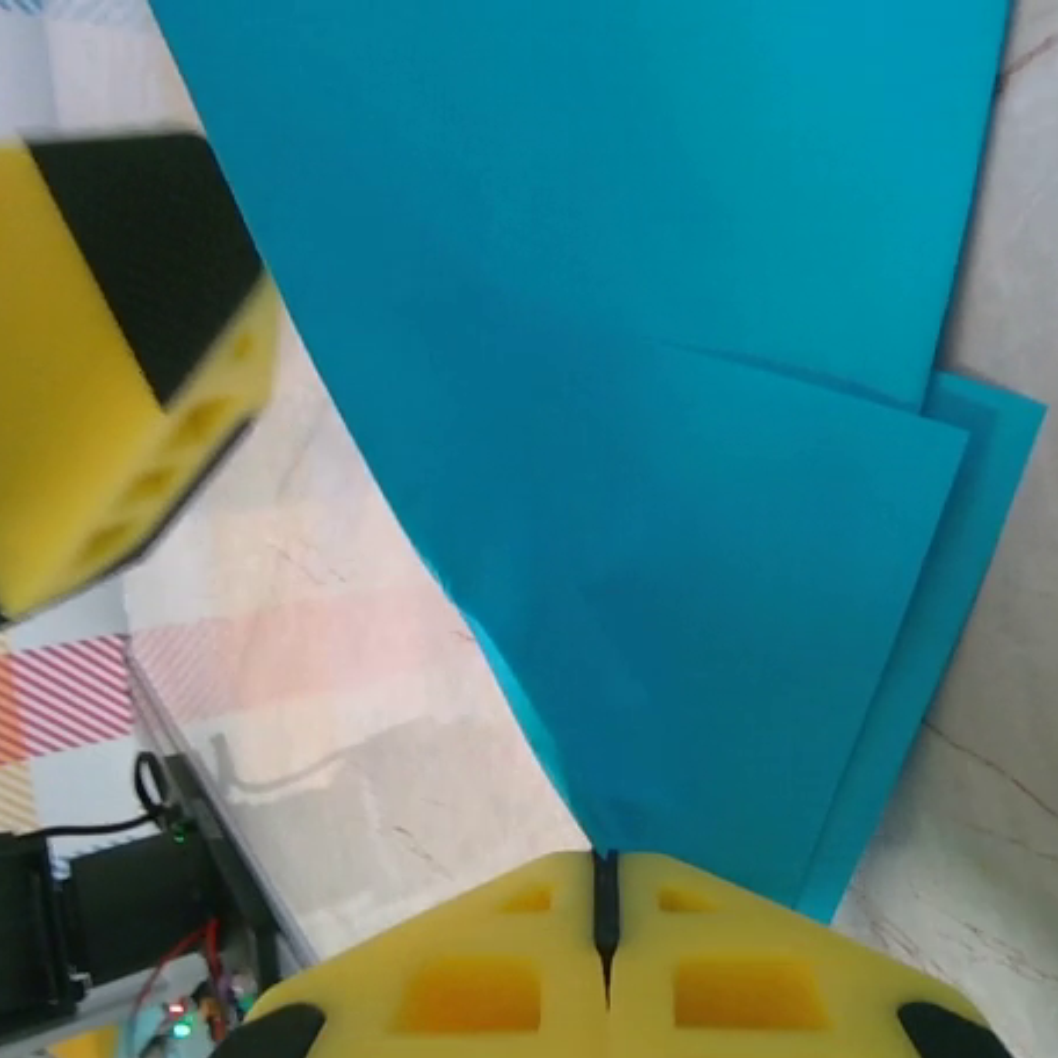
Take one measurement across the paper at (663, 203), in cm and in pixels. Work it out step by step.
True size ≈ 6.8 cm
Endpoints: (242, 203), (968, 203)
Apparent size = 968 - 242 = 726 px
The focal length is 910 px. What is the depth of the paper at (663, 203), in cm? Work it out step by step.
Distance from the camera = focal length * true size / apparent size = 910 * 6.8 / 726 = 8.5 cm
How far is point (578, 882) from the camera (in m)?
0.08
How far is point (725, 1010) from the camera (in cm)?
7.1
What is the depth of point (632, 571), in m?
0.10
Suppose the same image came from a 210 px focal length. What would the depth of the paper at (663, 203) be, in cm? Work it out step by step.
Distance from the camera = focal length * true size / apparent size = 210 * 6.8 / 726 = 2.0 cm
